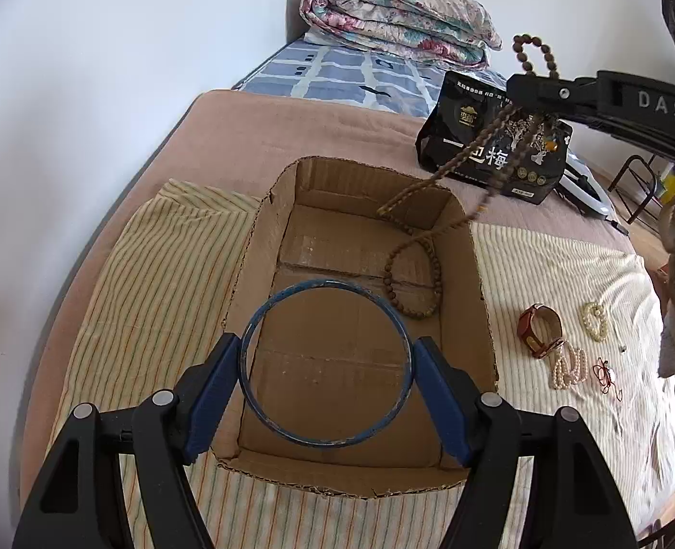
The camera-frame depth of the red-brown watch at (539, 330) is 27.0 centimetres.
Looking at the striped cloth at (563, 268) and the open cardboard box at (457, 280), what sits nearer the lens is the open cardboard box.
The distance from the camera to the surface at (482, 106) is 32.3 centimetres.
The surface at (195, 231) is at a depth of 27.3 centimetres.
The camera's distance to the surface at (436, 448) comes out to 19.4 centimetres.
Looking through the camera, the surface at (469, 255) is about 23.6 centimetres away.
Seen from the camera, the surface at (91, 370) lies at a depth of 18.1 centimetres.
